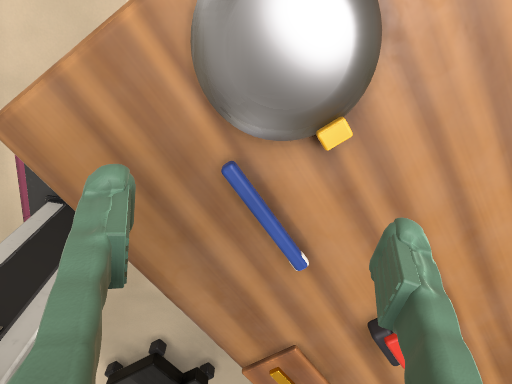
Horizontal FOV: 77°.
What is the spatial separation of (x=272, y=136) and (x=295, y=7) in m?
0.102

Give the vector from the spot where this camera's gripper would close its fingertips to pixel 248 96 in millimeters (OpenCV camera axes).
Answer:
(-8, -92, 134)

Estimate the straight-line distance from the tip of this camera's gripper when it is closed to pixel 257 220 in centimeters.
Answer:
21.3

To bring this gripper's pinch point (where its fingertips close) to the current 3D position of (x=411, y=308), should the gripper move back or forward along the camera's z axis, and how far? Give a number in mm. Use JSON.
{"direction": "back", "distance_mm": 36}

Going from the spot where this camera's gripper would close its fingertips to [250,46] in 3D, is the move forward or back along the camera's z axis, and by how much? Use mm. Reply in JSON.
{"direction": "forward", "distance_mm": 117}

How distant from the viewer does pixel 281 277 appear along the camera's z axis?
38.4 centimetres

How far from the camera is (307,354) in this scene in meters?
0.447

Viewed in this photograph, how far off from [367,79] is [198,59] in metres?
0.141

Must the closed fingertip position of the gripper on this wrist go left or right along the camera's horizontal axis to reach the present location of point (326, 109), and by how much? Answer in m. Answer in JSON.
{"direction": "right", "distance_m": 0.059}

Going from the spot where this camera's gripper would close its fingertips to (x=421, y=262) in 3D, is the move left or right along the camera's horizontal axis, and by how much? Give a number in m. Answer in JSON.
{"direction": "right", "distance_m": 0.056}

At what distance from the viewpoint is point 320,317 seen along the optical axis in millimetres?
415

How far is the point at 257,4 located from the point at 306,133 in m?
0.110

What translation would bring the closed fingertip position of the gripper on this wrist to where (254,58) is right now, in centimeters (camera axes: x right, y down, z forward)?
(-0.3, -11.8, 12.1)

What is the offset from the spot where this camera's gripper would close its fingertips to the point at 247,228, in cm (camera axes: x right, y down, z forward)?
(-1.1, 2.8, 21.7)

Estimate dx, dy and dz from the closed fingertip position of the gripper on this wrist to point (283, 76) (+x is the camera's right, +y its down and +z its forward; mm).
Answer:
(20, -106, 127)

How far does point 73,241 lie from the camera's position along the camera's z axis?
0.087 m

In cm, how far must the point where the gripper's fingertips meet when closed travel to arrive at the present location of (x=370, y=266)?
5.2

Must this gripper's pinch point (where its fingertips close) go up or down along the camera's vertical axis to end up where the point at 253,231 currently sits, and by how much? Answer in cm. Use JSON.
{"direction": "down", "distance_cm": 3.1}

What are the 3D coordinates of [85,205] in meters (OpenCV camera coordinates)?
(-0.054, 0.004, 0.102)

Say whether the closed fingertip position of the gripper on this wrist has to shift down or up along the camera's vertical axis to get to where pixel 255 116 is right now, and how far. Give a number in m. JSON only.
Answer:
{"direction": "up", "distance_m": 0.077}
